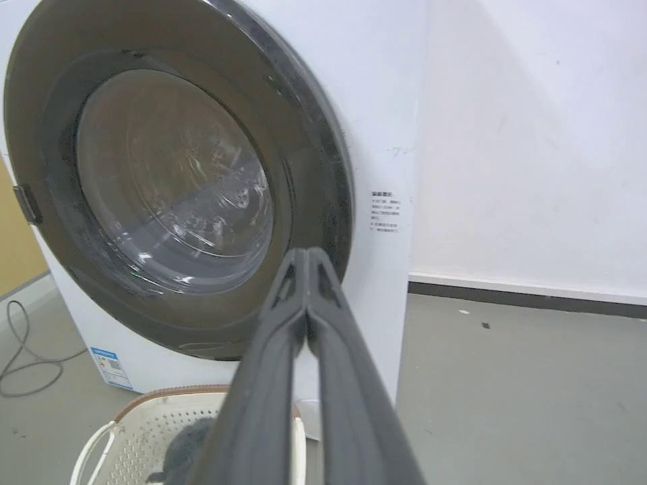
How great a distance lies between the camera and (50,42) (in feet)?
1.059

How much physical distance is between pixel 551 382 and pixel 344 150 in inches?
28.16

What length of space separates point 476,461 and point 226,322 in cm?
49.4

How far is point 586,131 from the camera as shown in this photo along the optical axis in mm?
715

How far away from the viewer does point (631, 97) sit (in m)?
0.670

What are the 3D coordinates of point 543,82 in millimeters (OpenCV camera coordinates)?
(453, -330, 694)

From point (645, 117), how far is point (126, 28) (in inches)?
36.50

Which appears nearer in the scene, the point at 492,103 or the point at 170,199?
the point at 170,199

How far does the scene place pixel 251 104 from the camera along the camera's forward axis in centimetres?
30.7

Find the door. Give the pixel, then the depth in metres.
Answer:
[174,189], 0.460 metres

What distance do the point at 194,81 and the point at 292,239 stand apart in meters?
0.190

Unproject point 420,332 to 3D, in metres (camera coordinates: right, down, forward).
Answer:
(0.244, 0.230, 0.858)

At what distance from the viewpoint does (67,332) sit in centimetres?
88.8

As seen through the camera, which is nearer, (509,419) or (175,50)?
(175,50)

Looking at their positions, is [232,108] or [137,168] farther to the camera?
[137,168]

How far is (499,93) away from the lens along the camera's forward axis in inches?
28.38

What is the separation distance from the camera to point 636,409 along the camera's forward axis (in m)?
0.644

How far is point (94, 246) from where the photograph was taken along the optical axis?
47.6cm
